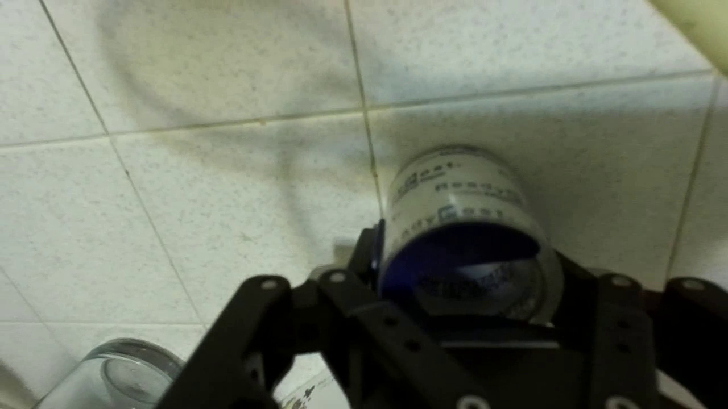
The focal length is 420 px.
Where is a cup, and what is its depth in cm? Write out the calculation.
Pixel: (454, 193)
Opposite edges: (385, 225), (547, 238)
Size in pixels = √((547 - 385)² + (238 - 225)²) = 163 px
Real size ≈ 4.8 cm
Depth = focal length · real size / size in pixels = 420 · 4.8 / 163 = 12.4 cm
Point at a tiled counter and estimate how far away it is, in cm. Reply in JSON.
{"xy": [227, 216], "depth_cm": 18.3}
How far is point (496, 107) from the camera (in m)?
0.14
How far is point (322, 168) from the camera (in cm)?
16.3
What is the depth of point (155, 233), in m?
0.20
